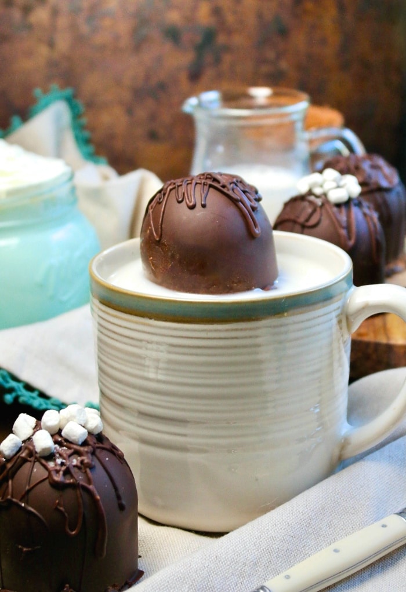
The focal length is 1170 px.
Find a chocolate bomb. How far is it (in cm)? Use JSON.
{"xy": [208, 237], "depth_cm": 43.0}
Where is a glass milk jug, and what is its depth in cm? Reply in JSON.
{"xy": [262, 138], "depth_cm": 65.1}
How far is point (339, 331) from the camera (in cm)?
43.5
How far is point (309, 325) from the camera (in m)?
0.42
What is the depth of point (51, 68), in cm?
69.1
